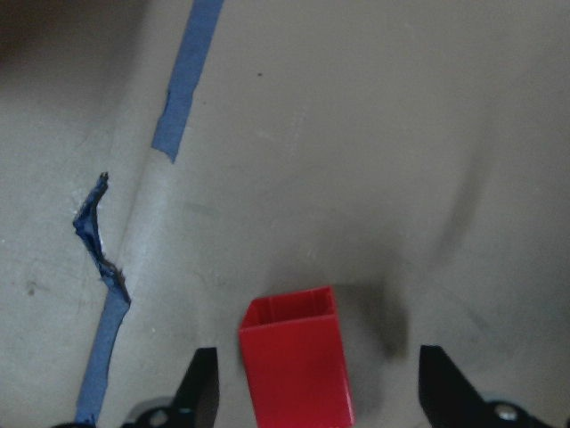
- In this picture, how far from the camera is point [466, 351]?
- 15.3 cm
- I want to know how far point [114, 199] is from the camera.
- 15.4 cm
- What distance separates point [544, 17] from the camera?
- 13.7 cm
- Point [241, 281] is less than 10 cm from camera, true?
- no
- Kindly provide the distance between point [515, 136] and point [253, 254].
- 10.1 cm
